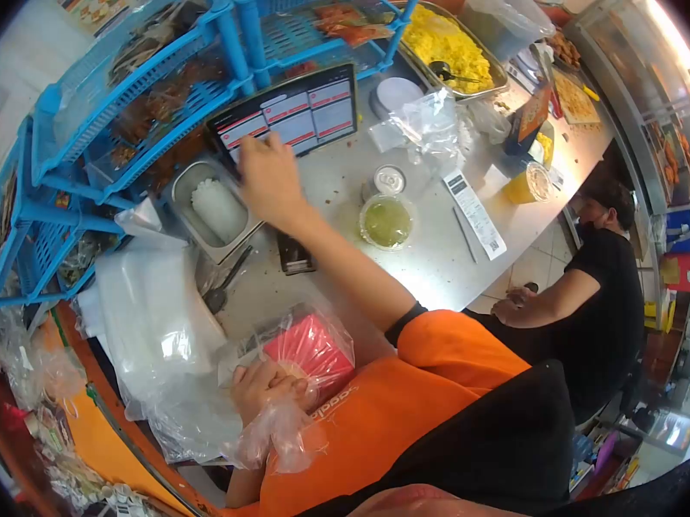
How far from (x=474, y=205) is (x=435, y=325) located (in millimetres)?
340

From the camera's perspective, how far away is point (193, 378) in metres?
0.411

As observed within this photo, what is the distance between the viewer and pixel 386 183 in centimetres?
40.7

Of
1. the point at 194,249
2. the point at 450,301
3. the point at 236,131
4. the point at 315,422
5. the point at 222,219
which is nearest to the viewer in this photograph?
the point at 315,422

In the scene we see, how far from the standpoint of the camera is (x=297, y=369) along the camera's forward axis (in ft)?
1.032

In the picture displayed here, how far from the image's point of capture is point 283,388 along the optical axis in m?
0.273

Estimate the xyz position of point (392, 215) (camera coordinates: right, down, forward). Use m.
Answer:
(0.072, -0.065, 0.395)

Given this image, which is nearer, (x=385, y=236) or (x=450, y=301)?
(x=385, y=236)

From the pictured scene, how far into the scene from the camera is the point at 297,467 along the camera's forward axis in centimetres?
17.5

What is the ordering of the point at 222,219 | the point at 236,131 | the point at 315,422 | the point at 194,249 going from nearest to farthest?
the point at 315,422 < the point at 236,131 < the point at 194,249 < the point at 222,219

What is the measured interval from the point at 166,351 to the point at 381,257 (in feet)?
1.446

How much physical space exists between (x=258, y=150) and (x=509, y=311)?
93.8cm

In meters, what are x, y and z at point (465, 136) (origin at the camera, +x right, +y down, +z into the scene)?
(0.281, -0.284, 0.526)

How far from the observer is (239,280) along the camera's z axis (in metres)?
0.465

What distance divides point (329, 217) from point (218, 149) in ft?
0.770

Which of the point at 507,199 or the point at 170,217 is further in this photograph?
the point at 507,199

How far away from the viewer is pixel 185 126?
29.4 cm

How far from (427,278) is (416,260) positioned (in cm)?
4.2

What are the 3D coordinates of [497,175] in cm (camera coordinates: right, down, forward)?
(35.5, -19.4, 52.3)

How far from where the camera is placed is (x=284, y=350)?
32.0 centimetres

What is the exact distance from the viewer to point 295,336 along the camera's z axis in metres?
0.334

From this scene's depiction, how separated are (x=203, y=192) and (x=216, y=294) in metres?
0.190

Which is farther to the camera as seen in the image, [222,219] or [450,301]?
[450,301]
